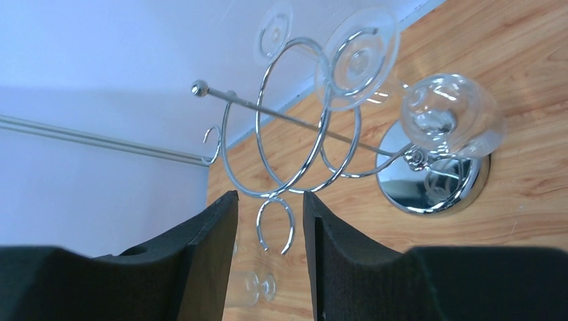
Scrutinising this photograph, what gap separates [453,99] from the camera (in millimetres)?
223

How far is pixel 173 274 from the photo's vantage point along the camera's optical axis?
0.06 m

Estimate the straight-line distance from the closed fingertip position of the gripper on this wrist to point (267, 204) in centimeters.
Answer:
53.8

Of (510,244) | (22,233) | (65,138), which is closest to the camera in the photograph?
(510,244)

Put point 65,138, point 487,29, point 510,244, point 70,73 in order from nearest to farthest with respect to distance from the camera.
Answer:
point 510,244 → point 487,29 → point 70,73 → point 65,138

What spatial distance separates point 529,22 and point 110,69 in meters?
0.70

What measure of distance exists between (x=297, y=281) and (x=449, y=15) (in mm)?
500

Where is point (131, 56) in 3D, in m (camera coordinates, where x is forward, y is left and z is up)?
(0.570, 0.298, 0.205)

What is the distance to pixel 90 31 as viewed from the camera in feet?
1.68

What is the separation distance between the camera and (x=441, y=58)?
39.2cm

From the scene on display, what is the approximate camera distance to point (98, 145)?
936 mm

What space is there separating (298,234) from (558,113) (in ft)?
1.40

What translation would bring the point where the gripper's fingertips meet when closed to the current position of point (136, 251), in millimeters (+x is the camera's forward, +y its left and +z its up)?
(-77, 30, -4)

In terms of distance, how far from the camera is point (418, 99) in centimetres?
23.0

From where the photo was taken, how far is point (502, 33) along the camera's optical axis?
334mm

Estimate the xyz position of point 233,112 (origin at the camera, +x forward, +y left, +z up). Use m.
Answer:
(0.773, 0.128, 0.126)

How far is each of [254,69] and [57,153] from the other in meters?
0.70

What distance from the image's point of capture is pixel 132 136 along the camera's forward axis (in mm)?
931

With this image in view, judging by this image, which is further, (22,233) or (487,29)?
(22,233)

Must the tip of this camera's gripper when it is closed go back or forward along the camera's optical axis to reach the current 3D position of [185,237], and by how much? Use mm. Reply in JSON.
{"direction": "back", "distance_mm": 65}

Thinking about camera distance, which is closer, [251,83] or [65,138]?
[251,83]

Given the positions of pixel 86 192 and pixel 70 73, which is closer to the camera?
pixel 70 73

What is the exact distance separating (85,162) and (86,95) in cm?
30.0

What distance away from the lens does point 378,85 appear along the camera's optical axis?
0.17 meters

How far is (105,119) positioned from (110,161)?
19.2 cm

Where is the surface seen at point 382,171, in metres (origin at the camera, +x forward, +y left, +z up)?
(0.415, -0.147, -0.018)

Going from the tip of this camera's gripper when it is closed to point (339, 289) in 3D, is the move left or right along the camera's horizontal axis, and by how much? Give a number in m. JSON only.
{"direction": "right", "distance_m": 0.018}
